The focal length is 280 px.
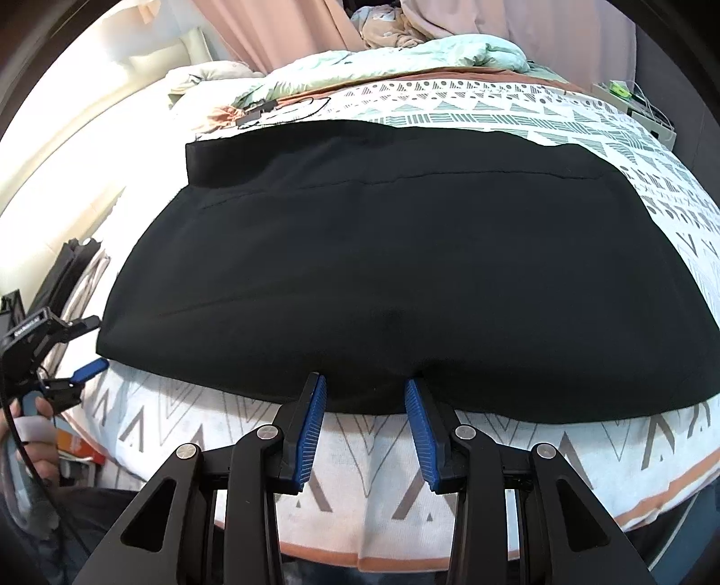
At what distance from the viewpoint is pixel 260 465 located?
0.201ft

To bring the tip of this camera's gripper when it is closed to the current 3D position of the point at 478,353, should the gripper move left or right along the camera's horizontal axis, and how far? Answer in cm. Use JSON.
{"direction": "right", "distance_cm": 5.4}

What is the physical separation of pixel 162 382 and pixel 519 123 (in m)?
0.647

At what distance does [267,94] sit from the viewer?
800mm

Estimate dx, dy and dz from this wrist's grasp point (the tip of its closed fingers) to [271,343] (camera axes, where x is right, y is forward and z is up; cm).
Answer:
(-5.1, 1.3, 1.8)

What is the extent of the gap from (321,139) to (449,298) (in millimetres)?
258

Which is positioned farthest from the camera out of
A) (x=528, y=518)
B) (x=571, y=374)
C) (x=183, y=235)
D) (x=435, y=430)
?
(x=183, y=235)

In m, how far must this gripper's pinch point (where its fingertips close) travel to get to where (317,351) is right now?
0.030

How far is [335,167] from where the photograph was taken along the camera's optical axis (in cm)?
26.2

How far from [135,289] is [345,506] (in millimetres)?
270

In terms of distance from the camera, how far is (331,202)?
0.232 metres

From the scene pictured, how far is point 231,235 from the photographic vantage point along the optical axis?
0.759 feet

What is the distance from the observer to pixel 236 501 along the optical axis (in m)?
0.048

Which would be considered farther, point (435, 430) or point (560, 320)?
point (560, 320)

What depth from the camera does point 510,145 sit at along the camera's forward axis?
0.804ft

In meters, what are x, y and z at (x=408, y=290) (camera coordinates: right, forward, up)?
(0.025, 0.154, 0.010)

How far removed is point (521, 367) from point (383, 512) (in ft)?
0.361

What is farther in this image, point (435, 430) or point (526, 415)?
point (526, 415)

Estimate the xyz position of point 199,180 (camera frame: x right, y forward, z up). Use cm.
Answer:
(-22.1, 29.5, 17.2)

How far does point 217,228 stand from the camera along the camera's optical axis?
24.3 centimetres

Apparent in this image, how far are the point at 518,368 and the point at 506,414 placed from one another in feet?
0.105

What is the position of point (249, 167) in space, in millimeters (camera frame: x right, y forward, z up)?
(-140, 285, 172)

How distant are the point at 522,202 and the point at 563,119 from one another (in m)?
0.470

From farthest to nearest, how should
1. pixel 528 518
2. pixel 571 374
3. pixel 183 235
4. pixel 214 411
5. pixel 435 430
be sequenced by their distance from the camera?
pixel 183 235
pixel 214 411
pixel 571 374
pixel 435 430
pixel 528 518

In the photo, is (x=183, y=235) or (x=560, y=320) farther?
(x=183, y=235)

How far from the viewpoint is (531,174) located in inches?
8.19

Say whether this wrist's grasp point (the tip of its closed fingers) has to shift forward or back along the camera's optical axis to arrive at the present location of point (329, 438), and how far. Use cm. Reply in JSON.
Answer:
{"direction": "forward", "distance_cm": 2.7}
